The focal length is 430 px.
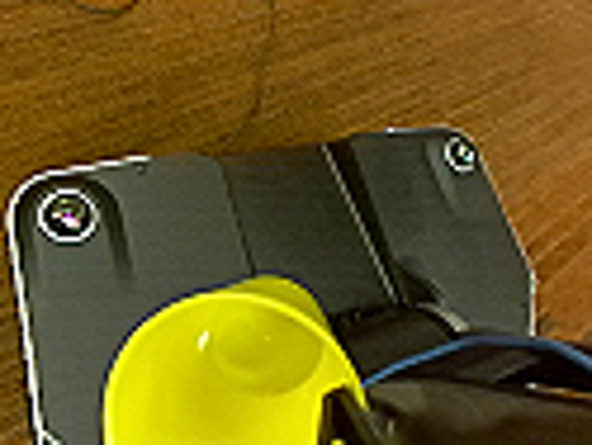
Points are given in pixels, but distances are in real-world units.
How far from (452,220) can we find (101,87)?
0.64 meters

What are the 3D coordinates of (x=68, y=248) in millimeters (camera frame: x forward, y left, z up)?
(420, 227, -26)

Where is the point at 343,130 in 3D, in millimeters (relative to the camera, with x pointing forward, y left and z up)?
(687, -75, 147)

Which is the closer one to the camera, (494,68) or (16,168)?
(16,168)

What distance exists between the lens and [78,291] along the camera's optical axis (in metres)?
0.41

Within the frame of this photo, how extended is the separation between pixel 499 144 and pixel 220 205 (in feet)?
2.45

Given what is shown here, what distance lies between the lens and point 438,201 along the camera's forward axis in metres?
0.62

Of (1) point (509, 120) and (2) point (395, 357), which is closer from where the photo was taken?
(2) point (395, 357)

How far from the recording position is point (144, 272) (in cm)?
44.0

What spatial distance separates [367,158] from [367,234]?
0.350ft

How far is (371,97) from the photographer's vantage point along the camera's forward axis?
0.86 metres

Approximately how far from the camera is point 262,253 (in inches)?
21.02

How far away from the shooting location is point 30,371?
384 millimetres

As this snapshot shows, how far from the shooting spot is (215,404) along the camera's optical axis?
6.94 inches

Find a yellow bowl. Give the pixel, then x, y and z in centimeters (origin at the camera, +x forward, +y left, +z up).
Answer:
(224, 366), at (17.8, 3.0, -6.0)

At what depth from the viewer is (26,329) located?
1.278 feet

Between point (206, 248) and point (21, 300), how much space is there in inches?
7.17

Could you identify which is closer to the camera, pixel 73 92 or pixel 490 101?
pixel 73 92
